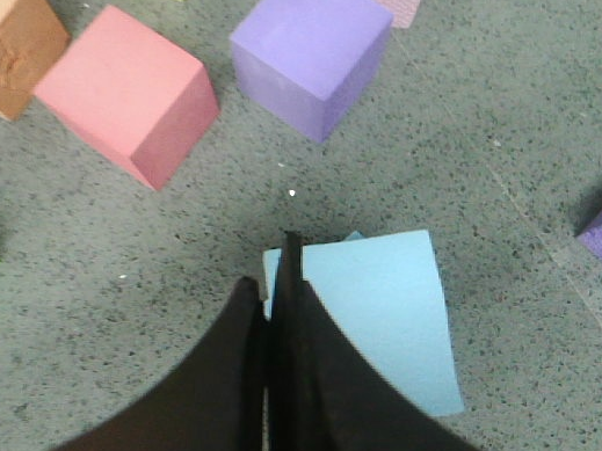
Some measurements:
Question: Give me the depth of pixel (317, 154). (in centimetres) Reply in plain English.
Answer: Close to 32.8 cm.

Question: Quick sanity check: pixel (103, 45) more than 20 cm out from the camera? (Y/N)
Answer: Y

Question: how far pixel (427, 400) from pixel (441, 232)
(in centimetres) Reply in plain English.
Answer: Best guess: 14.9 cm.

Question: Which of pixel (600, 27) and pixel (427, 400) is at the front, depth-wise? Reply in plain English.
Answer: Pixel (427, 400) is closer to the camera.

Question: Estimate the camera's range to pixel (469, 0). (in centimetres) Reply in plain English.
Answer: 35.3 cm from the camera.

